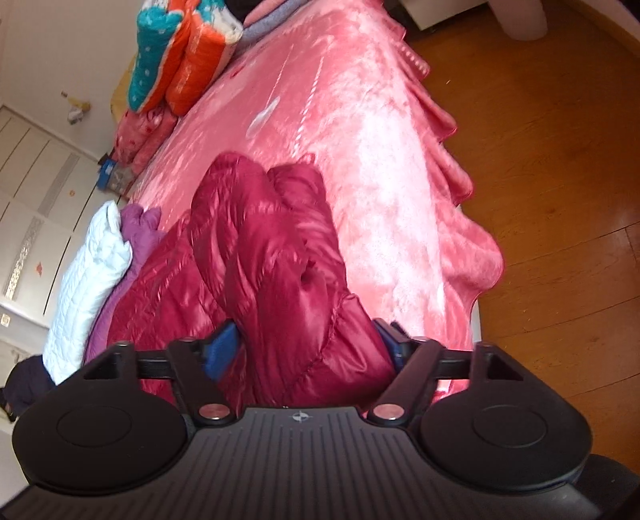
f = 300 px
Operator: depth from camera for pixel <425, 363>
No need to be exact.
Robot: Its depth is about 8 centimeters.
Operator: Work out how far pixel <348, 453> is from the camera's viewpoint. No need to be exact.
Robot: I'd say 5 centimeters.
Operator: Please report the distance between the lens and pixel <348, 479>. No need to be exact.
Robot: Close to 4 centimeters.
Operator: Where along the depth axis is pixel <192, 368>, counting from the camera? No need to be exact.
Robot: That's 8 centimeters.
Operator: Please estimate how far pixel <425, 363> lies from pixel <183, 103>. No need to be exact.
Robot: 149 centimeters
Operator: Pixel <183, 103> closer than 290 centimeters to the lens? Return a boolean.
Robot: True
